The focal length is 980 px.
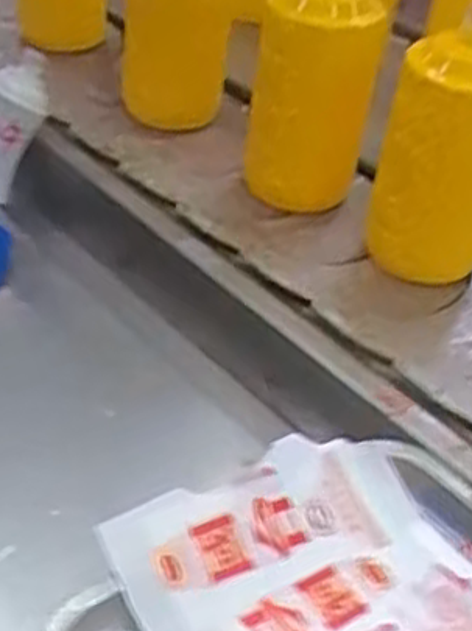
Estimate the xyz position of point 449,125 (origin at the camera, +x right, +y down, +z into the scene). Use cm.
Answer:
(14.5, -12.8, 69.4)

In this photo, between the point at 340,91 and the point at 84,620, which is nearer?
the point at 84,620

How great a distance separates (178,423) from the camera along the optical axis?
65.3 cm

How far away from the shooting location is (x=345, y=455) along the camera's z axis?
0.560 m

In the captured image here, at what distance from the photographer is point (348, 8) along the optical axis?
30.19 inches

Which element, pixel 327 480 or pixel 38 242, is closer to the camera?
pixel 327 480

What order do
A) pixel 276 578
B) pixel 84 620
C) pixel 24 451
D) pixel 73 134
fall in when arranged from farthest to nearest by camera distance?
pixel 73 134 → pixel 24 451 → pixel 276 578 → pixel 84 620

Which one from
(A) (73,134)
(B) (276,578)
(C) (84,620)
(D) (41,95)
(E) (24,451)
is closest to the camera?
(C) (84,620)

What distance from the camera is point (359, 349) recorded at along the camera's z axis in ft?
2.165

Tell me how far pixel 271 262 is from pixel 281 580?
0.990 feet

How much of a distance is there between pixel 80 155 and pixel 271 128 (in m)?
0.172

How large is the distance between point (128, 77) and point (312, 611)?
0.598 m

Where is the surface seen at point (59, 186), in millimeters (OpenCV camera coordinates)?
(-153, -112, 856)

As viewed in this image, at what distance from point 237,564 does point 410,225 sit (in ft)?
1.061

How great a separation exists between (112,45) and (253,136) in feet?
0.934

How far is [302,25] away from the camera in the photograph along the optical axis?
0.761 m

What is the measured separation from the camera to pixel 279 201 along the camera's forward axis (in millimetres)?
854

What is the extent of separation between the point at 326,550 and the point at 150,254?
0.961ft

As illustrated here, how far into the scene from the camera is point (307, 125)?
816mm

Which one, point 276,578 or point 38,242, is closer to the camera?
point 276,578

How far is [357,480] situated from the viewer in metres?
0.553

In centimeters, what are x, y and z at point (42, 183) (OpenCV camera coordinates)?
(-16.8, -11.5, 85.7)

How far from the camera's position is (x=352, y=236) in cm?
79.9
